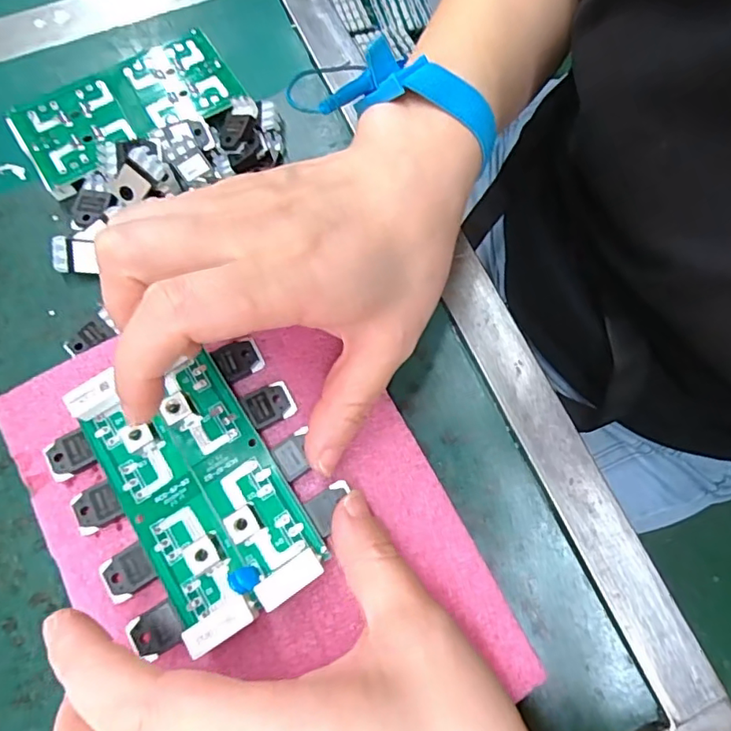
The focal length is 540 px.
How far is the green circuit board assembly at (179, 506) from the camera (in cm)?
20.3
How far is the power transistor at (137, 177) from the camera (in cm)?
24.8
